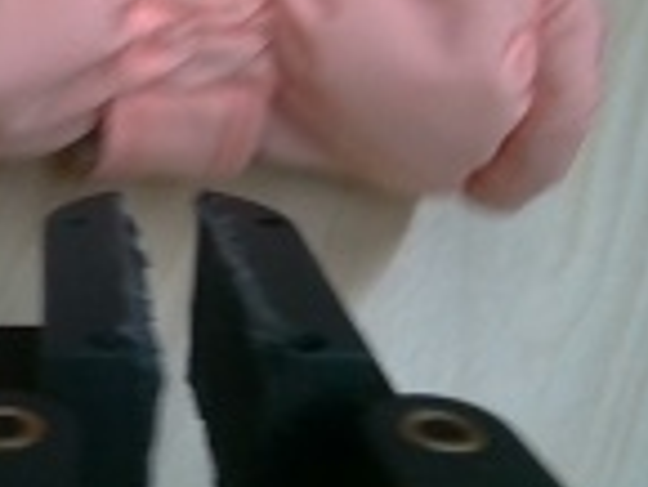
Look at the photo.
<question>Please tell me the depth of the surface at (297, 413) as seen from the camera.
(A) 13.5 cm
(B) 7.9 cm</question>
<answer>B</answer>
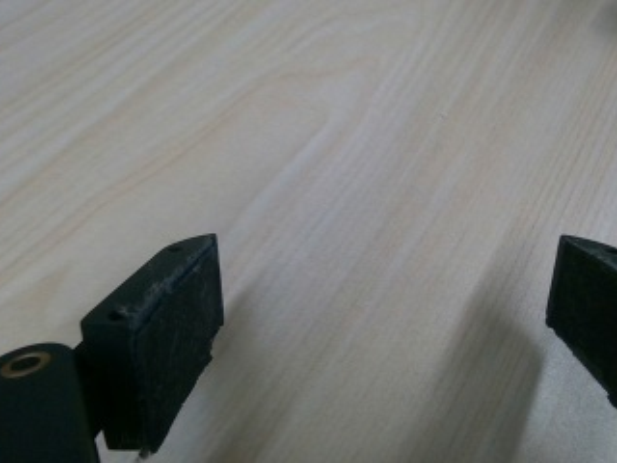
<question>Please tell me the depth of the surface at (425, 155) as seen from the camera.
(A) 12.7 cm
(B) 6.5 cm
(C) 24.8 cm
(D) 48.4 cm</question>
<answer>A</answer>
